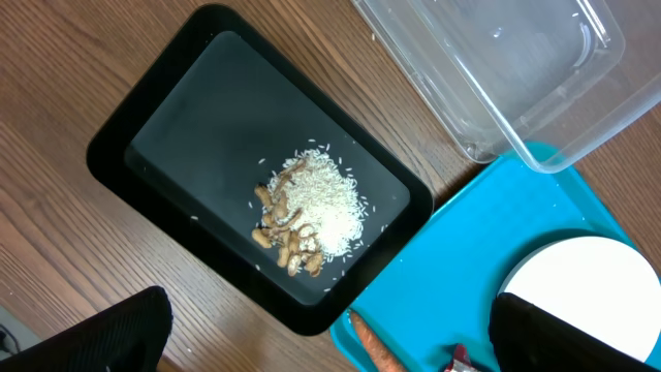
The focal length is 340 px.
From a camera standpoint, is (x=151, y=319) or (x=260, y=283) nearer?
(x=151, y=319)

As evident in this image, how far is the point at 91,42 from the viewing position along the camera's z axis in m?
0.312

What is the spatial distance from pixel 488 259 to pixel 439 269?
0.178 ft

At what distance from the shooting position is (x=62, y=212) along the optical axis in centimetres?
33.1

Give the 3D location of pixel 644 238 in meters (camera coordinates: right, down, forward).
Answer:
(0.348, 0.057, 0.369)

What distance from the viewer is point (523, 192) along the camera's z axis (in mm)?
352

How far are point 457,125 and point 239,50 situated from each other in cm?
22.4

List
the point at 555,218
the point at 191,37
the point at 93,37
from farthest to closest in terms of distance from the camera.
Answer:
the point at 555,218, the point at 93,37, the point at 191,37

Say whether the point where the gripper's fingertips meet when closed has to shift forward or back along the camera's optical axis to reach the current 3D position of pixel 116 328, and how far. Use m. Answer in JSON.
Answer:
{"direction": "back", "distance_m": 0.024}

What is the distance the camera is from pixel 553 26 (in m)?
0.326

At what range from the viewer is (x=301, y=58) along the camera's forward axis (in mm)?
321

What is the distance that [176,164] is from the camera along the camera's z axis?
1.075 feet

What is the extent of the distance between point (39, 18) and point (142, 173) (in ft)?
0.545

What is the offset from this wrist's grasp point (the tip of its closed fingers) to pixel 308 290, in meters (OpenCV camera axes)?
(-0.024, 0.076, 0.260)

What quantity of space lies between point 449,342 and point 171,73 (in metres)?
0.399

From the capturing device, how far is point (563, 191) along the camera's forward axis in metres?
0.353

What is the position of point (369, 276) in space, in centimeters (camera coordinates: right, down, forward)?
(3.6, 8.6, 32.3)

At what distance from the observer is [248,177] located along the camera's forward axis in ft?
1.091

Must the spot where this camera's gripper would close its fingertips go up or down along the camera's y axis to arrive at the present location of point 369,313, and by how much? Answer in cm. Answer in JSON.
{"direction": "down", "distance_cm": 10.3}

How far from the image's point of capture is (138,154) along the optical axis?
324 millimetres

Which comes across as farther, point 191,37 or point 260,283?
point 260,283

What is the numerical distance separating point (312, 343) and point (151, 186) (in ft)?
0.773

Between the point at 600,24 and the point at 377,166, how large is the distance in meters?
0.261

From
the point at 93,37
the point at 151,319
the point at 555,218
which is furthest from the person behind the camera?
the point at 555,218

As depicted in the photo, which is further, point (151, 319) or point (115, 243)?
point (115, 243)

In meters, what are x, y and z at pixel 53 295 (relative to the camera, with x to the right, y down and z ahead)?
(-0.288, 0.111, 0.342)

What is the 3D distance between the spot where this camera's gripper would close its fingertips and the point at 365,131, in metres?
0.228
